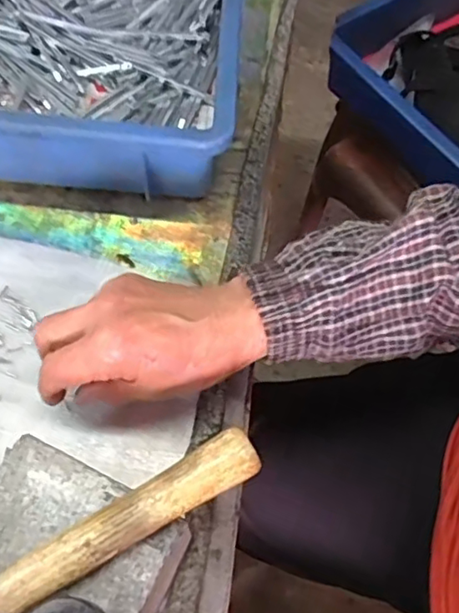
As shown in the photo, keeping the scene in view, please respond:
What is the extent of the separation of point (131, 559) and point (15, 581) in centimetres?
5.1

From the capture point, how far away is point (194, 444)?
0.360 metres

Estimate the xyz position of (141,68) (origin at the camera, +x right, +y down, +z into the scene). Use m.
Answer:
(-0.072, -0.192, 0.498)

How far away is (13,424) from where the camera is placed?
36.7 centimetres

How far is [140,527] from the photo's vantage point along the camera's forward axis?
269 mm

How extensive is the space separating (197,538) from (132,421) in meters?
0.083

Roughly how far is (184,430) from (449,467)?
0.174m

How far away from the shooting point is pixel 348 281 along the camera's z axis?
0.318 m

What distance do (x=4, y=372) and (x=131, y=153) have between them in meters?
0.165

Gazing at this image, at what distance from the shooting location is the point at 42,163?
43.1cm

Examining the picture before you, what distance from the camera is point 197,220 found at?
1.475 ft

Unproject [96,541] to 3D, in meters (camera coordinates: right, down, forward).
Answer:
(-0.060, 0.106, 0.264)

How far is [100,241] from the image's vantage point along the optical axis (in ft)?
1.431

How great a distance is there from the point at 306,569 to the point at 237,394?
18.5 centimetres

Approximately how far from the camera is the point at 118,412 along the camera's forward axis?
371 millimetres

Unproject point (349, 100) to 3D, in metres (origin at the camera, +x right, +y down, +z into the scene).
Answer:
(0.134, -0.228, 0.678)

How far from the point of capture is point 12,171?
446 mm
